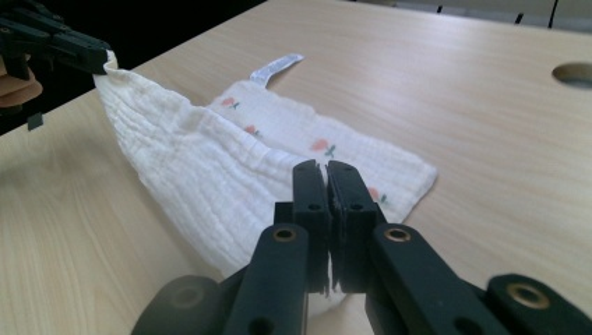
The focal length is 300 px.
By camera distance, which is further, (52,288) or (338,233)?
(52,288)

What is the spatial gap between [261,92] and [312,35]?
161 millimetres

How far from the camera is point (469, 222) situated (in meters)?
0.21

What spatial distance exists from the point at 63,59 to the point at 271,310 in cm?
30.3

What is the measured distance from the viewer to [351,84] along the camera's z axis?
0.36 metres

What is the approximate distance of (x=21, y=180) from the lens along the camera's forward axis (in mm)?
363

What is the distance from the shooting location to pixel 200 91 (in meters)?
0.42

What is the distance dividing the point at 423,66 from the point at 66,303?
1.360ft

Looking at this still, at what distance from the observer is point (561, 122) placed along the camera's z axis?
257 mm

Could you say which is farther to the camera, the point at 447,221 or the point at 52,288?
the point at 52,288

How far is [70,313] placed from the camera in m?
0.22

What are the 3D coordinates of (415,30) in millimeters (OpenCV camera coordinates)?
(167, -191, 420)

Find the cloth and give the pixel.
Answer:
[201,173]

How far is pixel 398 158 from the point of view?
10.45 inches

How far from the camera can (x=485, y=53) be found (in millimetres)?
348

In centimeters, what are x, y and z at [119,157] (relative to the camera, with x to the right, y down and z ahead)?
(-20.6, -1.2, 35.3)

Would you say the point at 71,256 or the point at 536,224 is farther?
the point at 71,256
